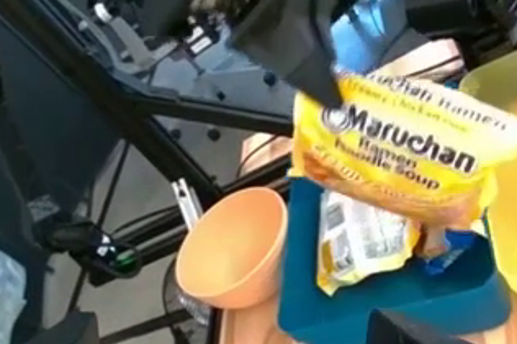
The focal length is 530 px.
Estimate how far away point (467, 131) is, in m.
0.290
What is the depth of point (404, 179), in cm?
31.9
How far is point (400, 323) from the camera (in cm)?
10.1
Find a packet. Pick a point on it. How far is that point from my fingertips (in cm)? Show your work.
Where the fingertips would meet: pixel (245, 338), depth ≈ 10.9 cm
Packet: pixel (404, 151), depth ≈ 31.1 cm
Forward = object depth − fingertip depth = 31.1 − 10.9 = 20.2 cm
Right of the fingertips ≈ 11.3 cm
Down from the fingertips ≈ -7.5 cm
Straight-line distance = √(forward² + right² + down²) = √(20.2² + 11.3² + (-7.5)²) = 24.3 cm
